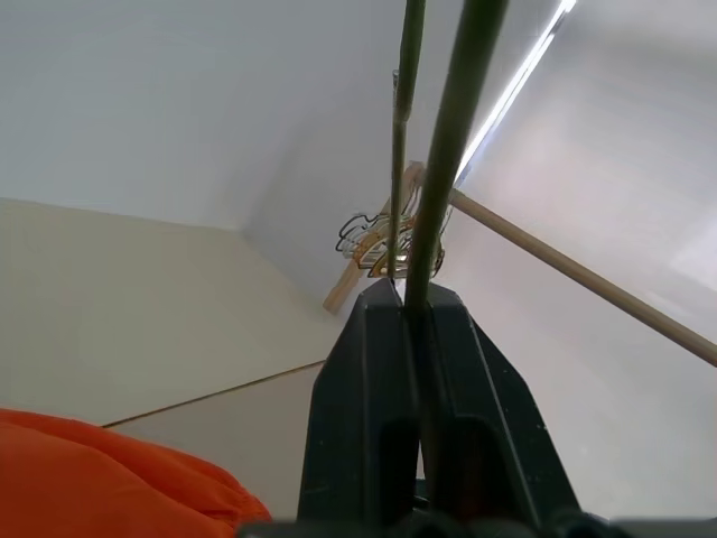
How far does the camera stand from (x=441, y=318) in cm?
7.3

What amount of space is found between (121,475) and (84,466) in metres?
0.023

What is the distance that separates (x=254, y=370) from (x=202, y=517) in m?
0.277

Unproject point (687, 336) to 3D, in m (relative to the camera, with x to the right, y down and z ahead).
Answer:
(0.551, 0.114, 0.731)

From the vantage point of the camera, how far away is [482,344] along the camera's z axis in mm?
70

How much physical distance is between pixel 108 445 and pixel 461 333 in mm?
336

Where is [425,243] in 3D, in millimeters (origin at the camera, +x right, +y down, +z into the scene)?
(11, -4, 72)

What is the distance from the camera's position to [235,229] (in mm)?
977

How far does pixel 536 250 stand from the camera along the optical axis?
799mm

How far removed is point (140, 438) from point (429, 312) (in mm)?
369

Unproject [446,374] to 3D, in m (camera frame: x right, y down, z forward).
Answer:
(0.013, 0.016, 0.065)

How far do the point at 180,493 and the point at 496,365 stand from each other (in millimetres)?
332

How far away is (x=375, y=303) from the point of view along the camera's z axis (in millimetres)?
76

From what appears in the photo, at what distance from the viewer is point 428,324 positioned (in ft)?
0.239

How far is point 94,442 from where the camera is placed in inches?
12.34

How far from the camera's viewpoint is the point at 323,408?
0.212 ft

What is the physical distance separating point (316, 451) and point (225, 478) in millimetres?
355

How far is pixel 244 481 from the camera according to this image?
0.383m
